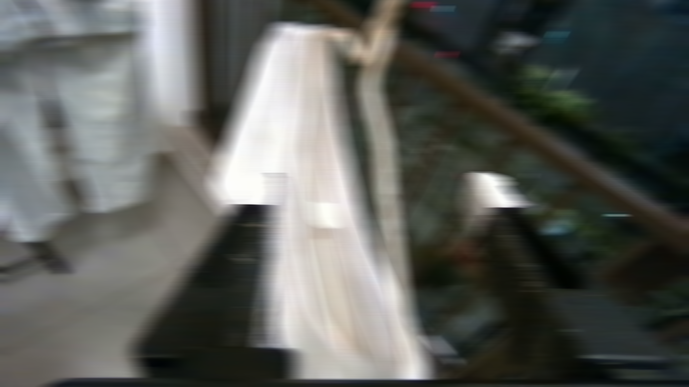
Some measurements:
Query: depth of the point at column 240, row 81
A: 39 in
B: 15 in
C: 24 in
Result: A: 39 in
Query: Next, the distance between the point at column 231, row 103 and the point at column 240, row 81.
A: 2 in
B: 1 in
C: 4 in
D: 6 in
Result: C: 4 in
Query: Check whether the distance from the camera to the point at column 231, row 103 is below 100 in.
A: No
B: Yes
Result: B: Yes
